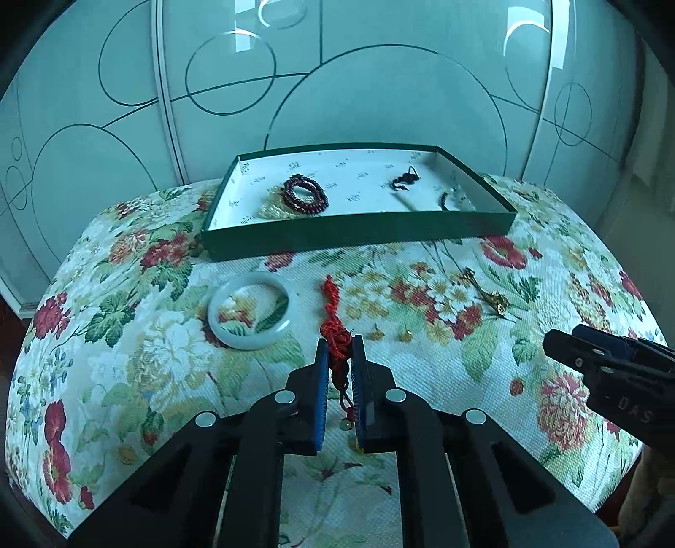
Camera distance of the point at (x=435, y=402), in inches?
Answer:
5.5 in
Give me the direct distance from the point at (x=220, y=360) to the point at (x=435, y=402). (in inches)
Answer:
5.7 in
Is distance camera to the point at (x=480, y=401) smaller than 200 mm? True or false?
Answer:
true
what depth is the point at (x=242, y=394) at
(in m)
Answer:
0.143 m
